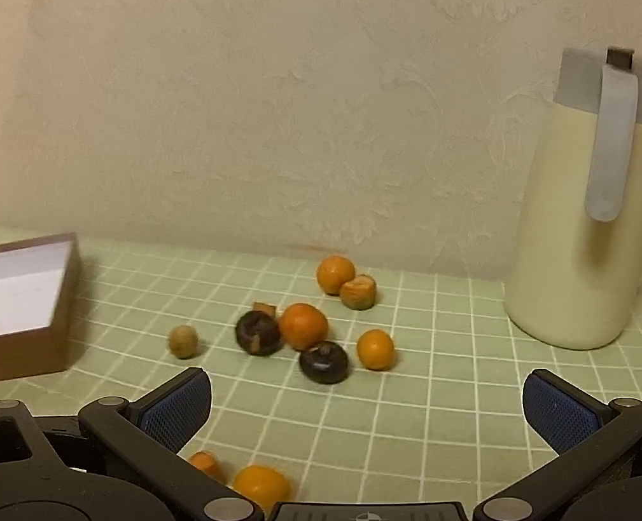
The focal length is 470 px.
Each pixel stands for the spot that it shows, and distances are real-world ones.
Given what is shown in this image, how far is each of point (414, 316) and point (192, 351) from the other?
208 millimetres

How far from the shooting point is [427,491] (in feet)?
0.888

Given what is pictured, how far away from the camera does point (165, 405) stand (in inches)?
4.12

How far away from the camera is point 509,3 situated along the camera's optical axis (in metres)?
0.399

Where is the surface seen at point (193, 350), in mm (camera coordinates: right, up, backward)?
(-109, -76, -390)

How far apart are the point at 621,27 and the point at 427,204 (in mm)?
295

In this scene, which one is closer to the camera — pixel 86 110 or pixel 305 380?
pixel 305 380

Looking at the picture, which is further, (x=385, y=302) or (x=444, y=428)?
(x=385, y=302)

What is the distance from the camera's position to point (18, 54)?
543 mm

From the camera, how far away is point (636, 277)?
1.171ft

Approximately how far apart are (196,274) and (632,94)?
17.94 inches

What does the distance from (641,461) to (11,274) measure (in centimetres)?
62.4

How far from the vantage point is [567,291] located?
36.6 centimetres

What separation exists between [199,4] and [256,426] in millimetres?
440

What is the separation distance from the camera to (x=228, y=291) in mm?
488

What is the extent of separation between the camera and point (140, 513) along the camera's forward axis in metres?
0.056

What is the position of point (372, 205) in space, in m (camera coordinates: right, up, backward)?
(0.057, 0.061, -0.528)

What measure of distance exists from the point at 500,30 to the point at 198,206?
40.4cm

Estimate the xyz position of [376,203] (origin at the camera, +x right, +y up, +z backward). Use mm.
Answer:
(61, 63, -526)

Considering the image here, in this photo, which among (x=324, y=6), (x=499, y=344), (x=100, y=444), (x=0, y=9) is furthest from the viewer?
(x=0, y=9)

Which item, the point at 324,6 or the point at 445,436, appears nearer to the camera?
the point at 445,436

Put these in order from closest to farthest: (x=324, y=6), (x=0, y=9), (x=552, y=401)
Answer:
(x=552, y=401) < (x=324, y=6) < (x=0, y=9)

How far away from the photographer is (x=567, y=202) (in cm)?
34.4
